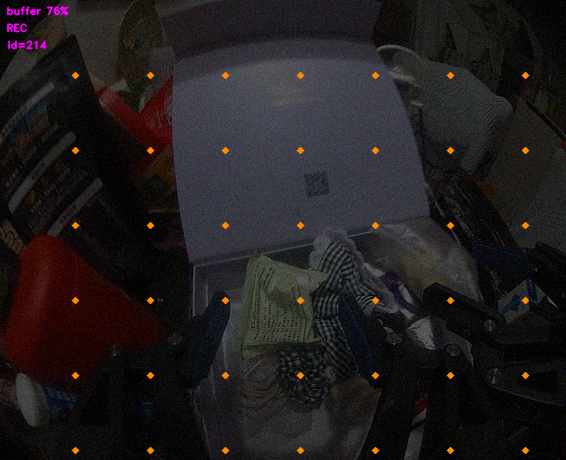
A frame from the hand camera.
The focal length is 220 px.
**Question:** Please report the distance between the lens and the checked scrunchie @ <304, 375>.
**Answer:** 123 millimetres

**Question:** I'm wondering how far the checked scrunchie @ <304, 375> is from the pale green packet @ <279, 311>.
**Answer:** 48 millimetres

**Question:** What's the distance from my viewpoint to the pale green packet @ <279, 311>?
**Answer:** 134 millimetres

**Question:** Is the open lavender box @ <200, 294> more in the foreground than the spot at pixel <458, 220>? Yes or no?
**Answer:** yes

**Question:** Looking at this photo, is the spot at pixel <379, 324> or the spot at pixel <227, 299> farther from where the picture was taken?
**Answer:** the spot at pixel <227, 299>

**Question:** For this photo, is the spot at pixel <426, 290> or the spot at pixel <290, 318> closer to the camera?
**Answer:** the spot at pixel <426, 290>

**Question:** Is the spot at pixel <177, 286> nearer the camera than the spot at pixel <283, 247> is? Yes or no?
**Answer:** no

